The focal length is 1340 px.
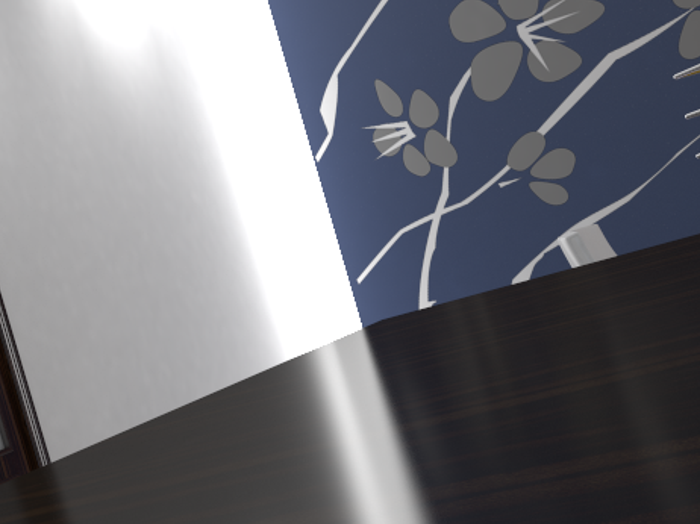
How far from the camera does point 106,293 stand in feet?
18.6

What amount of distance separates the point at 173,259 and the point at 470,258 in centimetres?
181

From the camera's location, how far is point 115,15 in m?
6.48

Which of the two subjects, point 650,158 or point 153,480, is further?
point 650,158

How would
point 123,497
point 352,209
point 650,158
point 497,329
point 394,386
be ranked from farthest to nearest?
1. point 352,209
2. point 650,158
3. point 497,329
4. point 394,386
5. point 123,497

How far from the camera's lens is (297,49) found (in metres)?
7.59

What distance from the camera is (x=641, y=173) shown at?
7082 millimetres

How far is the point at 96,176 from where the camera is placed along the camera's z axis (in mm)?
5856

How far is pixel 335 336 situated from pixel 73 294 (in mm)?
2810

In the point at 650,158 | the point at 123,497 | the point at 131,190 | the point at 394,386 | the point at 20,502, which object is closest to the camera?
the point at 123,497

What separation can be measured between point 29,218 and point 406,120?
275cm

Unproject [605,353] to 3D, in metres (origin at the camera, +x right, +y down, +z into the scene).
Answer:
(0.10, 0.04, 0.57)

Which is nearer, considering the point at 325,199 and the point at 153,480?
the point at 153,480

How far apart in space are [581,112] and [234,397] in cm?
641

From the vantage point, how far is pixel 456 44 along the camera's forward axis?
7.32 meters

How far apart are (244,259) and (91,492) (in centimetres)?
655

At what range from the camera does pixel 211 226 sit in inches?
269

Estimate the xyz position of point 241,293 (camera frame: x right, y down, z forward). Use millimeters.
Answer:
(-561, 160, 6960)

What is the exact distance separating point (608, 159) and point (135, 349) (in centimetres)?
277

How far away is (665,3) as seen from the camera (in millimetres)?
6977

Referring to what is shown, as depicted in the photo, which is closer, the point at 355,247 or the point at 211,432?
the point at 211,432

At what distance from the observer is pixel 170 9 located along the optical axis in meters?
7.10

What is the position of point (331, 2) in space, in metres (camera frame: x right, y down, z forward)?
(-0.11, -1.42, 7.51)
